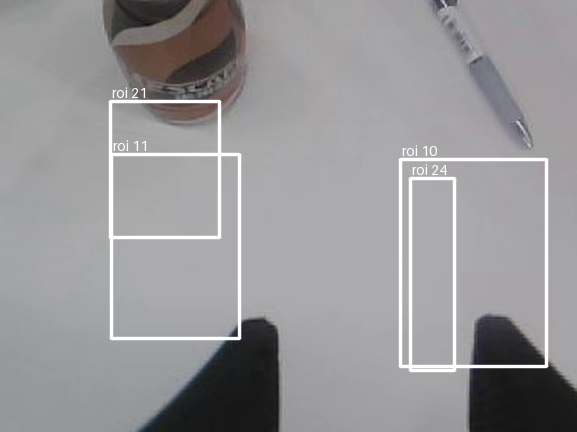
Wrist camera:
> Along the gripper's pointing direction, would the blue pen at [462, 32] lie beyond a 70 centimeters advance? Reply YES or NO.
NO
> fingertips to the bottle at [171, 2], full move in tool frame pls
Move the gripper 7.2 centimeters to the left, 3.3 centimeters up and 17.4 centimeters forward.
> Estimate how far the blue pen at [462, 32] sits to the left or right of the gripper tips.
Roughly 5.0 centimeters to the right for the blue pen at [462, 32].
